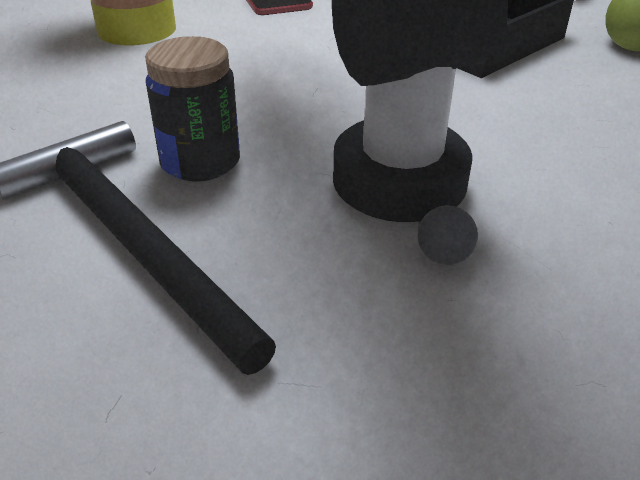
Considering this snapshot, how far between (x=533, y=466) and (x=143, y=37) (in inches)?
23.43

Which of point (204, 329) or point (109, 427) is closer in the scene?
point (109, 427)

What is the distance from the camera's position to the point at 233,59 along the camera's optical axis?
0.704m

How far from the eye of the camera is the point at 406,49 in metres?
0.407

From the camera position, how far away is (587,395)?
37.1cm

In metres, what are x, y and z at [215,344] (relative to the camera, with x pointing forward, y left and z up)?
(0.388, 0.061, -0.061)

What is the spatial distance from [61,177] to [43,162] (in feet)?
0.056

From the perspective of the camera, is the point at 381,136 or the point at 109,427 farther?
the point at 381,136

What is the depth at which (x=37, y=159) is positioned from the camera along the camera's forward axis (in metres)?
0.508

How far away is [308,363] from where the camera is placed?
1.272ft

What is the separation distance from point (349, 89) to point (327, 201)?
186 millimetres

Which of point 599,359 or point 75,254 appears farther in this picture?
point 75,254

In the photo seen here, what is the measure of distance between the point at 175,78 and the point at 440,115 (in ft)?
0.615

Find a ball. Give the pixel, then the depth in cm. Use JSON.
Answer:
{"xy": [447, 235], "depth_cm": 42.8}

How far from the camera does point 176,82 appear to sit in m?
0.472

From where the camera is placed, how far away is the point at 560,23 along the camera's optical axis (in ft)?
2.396

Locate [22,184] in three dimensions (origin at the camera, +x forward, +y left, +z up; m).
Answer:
(0.503, 0.224, 0.042)

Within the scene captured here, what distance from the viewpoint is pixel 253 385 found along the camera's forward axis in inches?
14.77

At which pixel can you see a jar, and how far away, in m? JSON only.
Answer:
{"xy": [193, 107], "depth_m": 0.482}
